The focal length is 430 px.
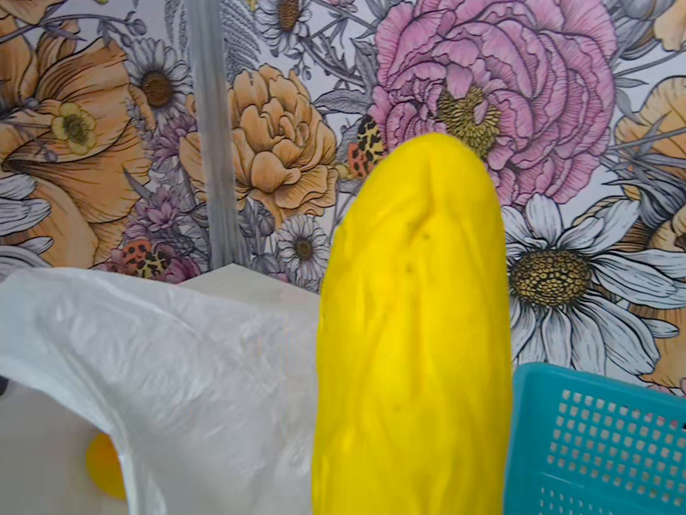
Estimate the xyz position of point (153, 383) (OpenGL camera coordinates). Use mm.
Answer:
(-92, -59, -223)

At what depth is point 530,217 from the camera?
54.4cm

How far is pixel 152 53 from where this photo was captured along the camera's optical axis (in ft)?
2.395

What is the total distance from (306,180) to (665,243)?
543 mm

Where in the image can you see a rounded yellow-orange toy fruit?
[104, 467]

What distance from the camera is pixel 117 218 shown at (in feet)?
2.441

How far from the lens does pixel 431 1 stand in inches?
21.89

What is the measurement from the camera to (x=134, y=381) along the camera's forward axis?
21.7cm

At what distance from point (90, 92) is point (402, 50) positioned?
0.449 meters

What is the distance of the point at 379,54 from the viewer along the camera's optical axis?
24.39 inches

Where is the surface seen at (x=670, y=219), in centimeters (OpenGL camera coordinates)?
(37.8, 4.0, -44.6)

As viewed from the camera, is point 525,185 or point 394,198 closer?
point 394,198

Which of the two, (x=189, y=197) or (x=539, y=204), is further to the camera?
(x=189, y=197)

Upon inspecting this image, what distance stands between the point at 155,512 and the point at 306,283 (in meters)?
0.648

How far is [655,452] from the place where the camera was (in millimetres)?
360

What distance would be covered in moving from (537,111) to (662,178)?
0.160 m

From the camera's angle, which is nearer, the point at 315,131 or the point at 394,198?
the point at 394,198

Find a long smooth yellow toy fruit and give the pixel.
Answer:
(410, 380)

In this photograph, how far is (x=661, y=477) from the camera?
35.8cm
